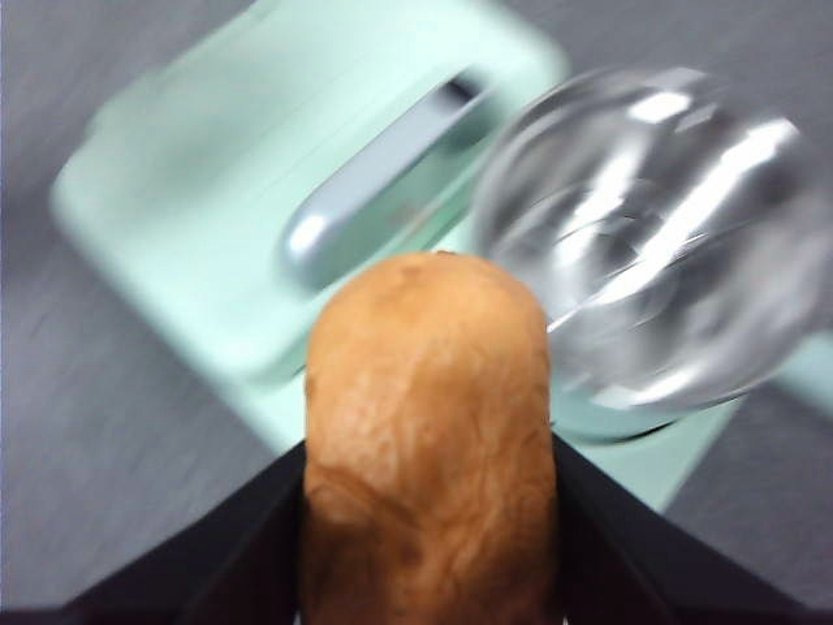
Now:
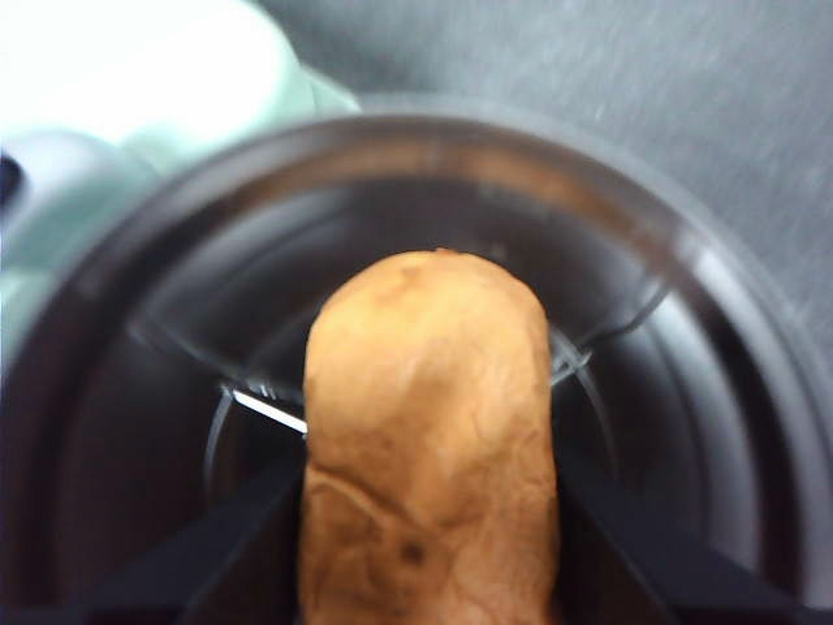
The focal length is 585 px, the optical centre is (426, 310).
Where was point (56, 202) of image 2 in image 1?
[472, 115]
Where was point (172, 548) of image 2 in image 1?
on the gripper
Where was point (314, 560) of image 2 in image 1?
on the gripper
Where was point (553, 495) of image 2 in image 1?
on the gripper
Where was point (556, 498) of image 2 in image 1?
on the gripper
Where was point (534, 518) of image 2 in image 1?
moved
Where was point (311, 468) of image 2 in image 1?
on the gripper
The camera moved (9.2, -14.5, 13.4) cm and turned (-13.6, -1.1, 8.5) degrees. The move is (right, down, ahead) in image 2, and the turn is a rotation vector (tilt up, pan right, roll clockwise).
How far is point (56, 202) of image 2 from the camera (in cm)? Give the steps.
Same point in image 1: (472, 115)
Lens distortion: small
With the camera's turn undone = (472, 115) rotated by (13.6, 1.1, -8.5) degrees = (445, -62)
Shift in x = 445 - 56 = 389 px
Pixels from centre = 445 - 426 = 19 px
Depth = (focal length * move right - pixels from centre * move ahead) / shift = (585 * 9.2 - 19 * 13.4) / 389 = (5382 - 254.6) / 389 = 5127.4 / 389 = 13.2 cm
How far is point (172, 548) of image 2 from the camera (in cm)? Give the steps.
Same point in image 1: it moves with the camera, so can't triangulate
Depth ≈ 7.8 cm
